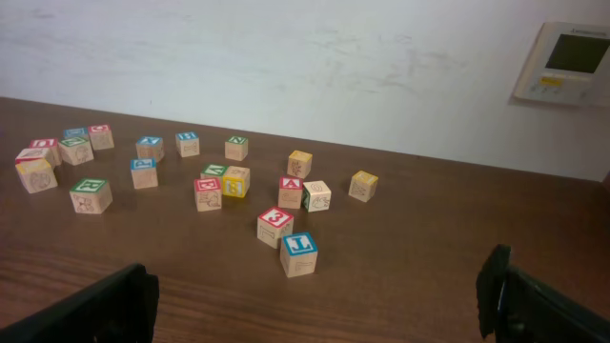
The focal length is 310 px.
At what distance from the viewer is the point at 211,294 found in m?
0.288

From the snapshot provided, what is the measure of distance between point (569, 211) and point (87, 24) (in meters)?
0.902

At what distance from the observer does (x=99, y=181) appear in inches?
14.70

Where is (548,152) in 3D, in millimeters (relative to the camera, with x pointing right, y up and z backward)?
(479, 35, -596)

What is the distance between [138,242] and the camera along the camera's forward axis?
335 mm

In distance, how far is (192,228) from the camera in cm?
36.5

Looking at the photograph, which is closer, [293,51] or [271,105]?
[293,51]

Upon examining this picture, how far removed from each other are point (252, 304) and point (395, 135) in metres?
0.443

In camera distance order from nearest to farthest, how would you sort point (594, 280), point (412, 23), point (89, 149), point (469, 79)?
point (594, 280)
point (89, 149)
point (412, 23)
point (469, 79)

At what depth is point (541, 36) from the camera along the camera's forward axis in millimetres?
494

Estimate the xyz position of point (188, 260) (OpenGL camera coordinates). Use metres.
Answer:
(-0.119, -0.093, -0.321)

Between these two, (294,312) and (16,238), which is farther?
(16,238)

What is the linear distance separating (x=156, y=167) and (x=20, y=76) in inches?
16.89

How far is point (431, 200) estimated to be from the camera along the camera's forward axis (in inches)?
18.94

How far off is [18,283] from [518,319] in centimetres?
37.4

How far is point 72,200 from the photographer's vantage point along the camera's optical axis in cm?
35.6

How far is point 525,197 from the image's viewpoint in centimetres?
52.3

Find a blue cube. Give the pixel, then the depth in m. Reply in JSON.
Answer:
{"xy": [298, 252], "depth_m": 0.304}
